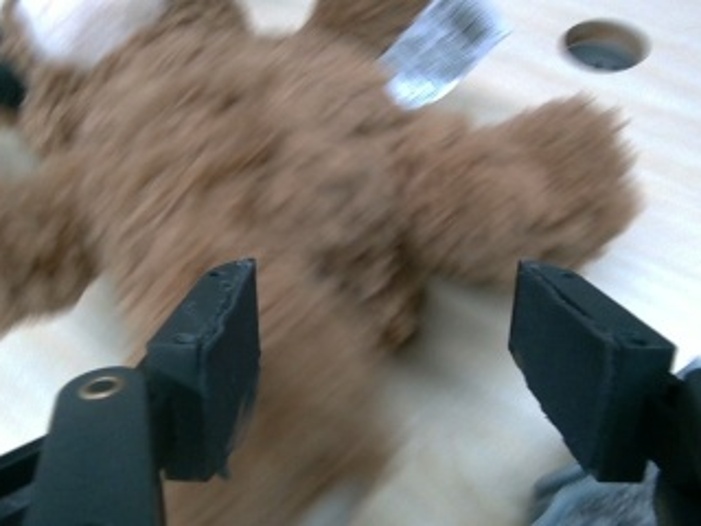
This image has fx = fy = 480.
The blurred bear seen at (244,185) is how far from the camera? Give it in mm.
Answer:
167 millimetres
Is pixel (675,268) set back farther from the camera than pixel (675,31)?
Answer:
no
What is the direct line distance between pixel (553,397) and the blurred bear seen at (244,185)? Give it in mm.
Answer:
122 millimetres
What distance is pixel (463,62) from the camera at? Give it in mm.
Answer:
203 millimetres
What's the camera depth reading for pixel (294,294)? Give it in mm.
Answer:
153 millimetres
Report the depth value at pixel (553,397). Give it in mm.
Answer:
85 millimetres
